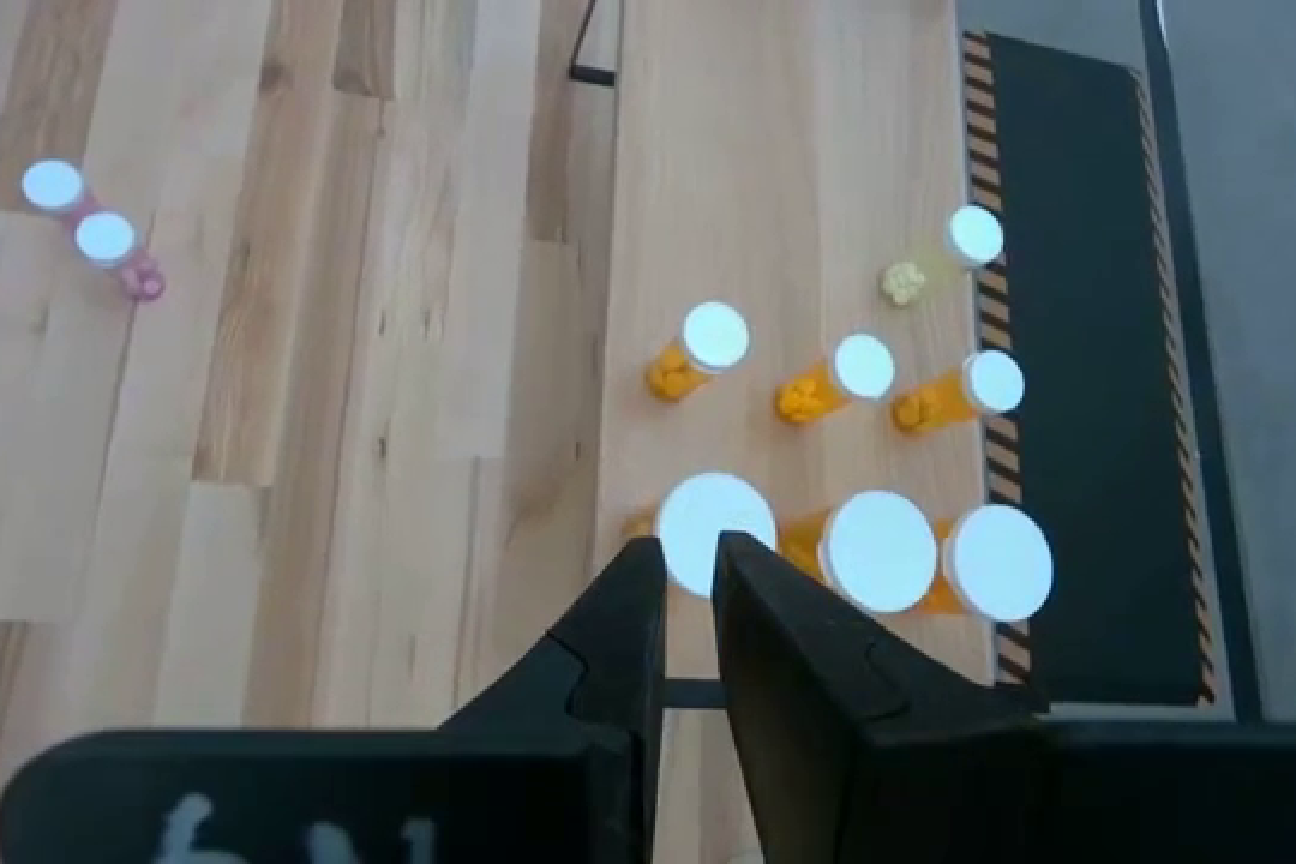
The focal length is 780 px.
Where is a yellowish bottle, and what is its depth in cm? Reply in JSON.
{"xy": [973, 231], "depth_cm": 34.1}
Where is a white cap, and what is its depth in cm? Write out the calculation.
Position in the image: (999, 567)
Endpoints: (998, 505), (998, 620)
Apparent span = 620 - 505 = 115 px
Actual span ≈ 4.5 cm
Depth = focal length × actual span / apparent span = 780 × 4.5 / 115 = 30.5 cm
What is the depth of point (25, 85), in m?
0.457
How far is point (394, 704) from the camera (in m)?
0.435
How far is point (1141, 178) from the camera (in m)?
1.847
